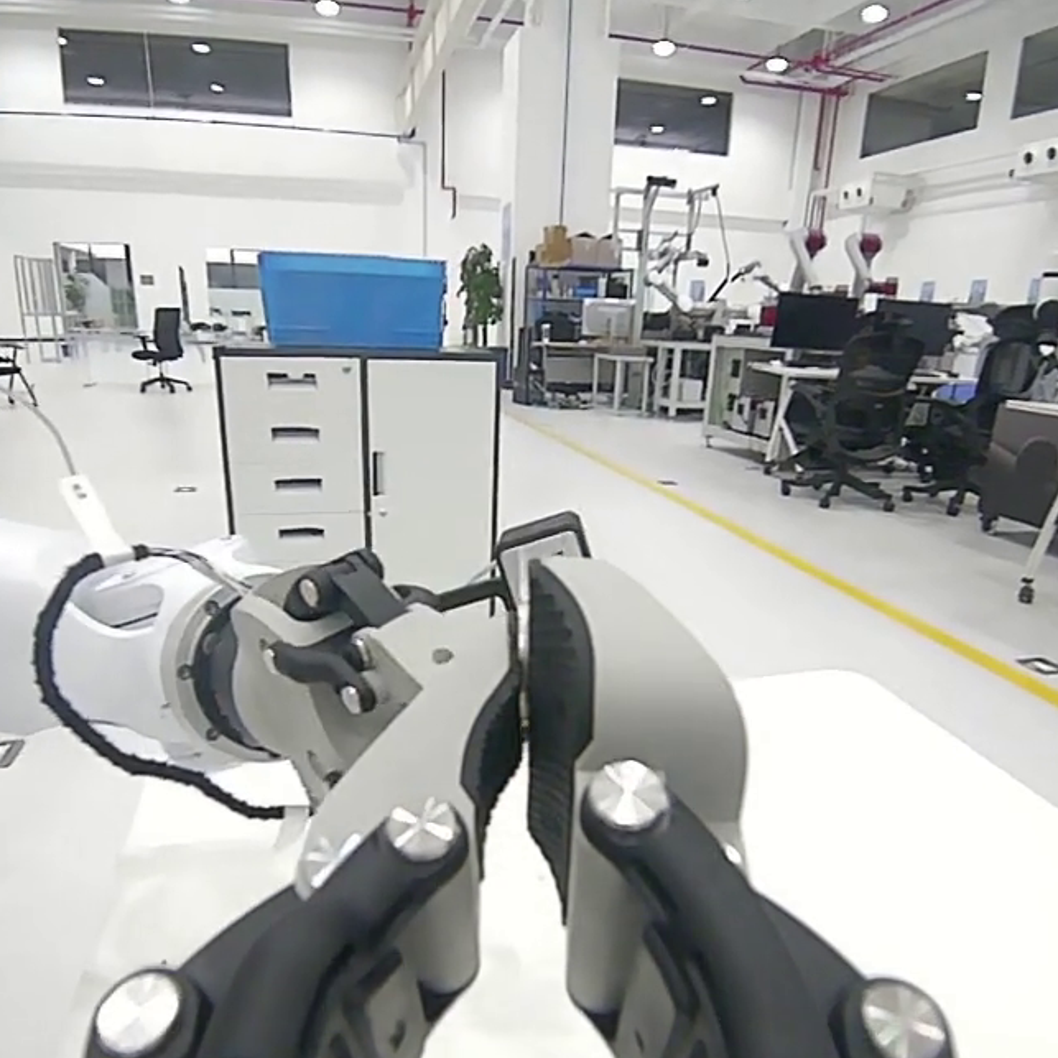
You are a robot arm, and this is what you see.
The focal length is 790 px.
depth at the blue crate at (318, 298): 7 feet
